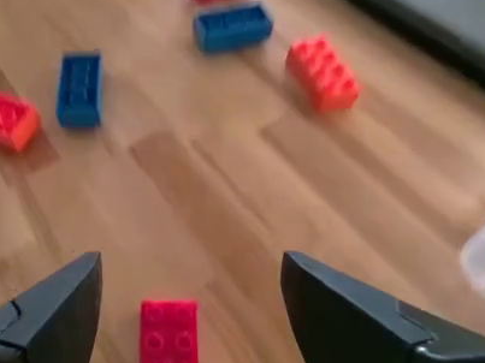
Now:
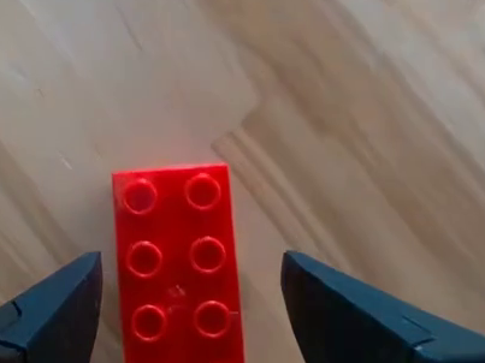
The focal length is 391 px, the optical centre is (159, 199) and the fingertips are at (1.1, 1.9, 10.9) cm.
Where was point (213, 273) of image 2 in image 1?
[186, 351]
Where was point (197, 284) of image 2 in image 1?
[178, 356]
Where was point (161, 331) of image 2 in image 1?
out of view
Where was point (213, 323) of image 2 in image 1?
out of view
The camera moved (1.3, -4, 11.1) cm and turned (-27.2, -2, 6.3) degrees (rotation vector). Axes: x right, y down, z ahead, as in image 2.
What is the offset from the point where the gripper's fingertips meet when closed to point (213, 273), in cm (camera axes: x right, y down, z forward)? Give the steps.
In image 1: (186, 351)
Lens distortion: small
Corrected for the turn = (186, 351) rotated by (27.2, 2, -6.3) degrees = (203, 154)
Shift in y = 154 - 273 = -119 px
Pixels from centre = 154 - 199 = -45 px
Depth = (focal length · move down - pixels from centre · move ahead) / shift = (391 · (-4) - (-45) · 11.1) / (-119) = (-1564 - (-499.5)) / (-119) = -1064.5 / (-119) = 8.9 cm
Right of the camera = (x - centre x) · depth / focal length = (213 - 159) · 8.9 / 391 = 1.2 cm
Down from the camera = (y - centre y) · depth / focal length = (273 - 199) · 8.9 / 391 = 1.7 cm
Offset = (right, down, depth) - fingertips = (1.2, 1.7, 8.9) - (1.1, 1.9, 10.9) = (0.1, -0.2, -2.0) cm
Between the fingers? yes
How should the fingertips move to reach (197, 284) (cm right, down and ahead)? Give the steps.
In image 1: (178, 356)
Lens distortion: small
Corrected for the turn = (178, 356) rotated by (27.2, 2, -6.3) degrees = (196, 160)
Shift in y = 160 - 284 = -124 px
Pixels from centre = 160 - 199 = -39 px
Depth = (focal length · move down - pixels from centre · move ahead) / shift = (391 · (-4) - (-39) · 11.1) / (-124) = (-1564 - (-432.9)) / (-124) = -1131.1 / (-124) = 9.1 cm
Right of the camera = (x - centre x) · depth / focal length = (197 - 159) · 9.1 / 391 = 0.9 cm
Down from the camera = (y - centre y) · depth / focal length = (284 - 199) · 9.1 / 391 = 2.0 cm
Offset = (right, down, depth) - fingertips = (0.9, 2.0, 9.1) - (1.1, 1.9, 10.9) = (-0.2, 0.1, -1.8) cm
Between the fingers? yes
